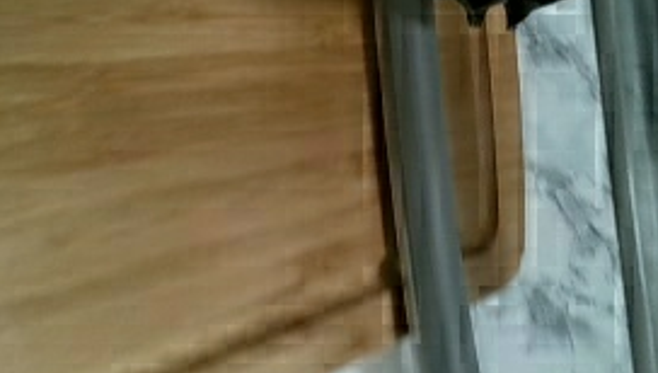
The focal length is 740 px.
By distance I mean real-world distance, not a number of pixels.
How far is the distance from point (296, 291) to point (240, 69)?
5.8cm

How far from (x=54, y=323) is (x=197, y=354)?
33 mm

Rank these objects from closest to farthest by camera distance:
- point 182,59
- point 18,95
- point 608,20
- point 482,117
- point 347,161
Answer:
point 18,95 < point 182,59 < point 347,161 < point 482,117 < point 608,20

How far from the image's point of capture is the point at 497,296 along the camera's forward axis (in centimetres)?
27.4

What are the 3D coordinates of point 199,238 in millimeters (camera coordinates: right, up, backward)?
(-30, -12, -174)

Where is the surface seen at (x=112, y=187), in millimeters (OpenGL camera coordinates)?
(-46, 0, -162)

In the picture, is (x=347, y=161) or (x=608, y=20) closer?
(x=347, y=161)

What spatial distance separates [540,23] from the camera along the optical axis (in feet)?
0.989

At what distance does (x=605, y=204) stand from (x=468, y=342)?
0.151m

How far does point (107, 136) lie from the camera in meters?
0.161

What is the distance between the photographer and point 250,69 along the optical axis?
185 mm

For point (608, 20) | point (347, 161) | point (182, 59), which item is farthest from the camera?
point (608, 20)

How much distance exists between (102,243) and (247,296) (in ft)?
0.126

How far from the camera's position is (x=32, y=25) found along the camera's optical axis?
0.153 m

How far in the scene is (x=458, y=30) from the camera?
0.781 ft

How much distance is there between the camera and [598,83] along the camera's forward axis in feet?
1.074

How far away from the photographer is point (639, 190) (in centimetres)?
32.9

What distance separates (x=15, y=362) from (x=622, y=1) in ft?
0.941

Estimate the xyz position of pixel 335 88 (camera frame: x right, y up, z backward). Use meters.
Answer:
(0.002, 0.027, -0.202)

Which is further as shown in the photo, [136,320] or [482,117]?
[482,117]

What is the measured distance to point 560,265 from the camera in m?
0.300

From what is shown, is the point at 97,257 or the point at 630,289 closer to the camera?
the point at 97,257
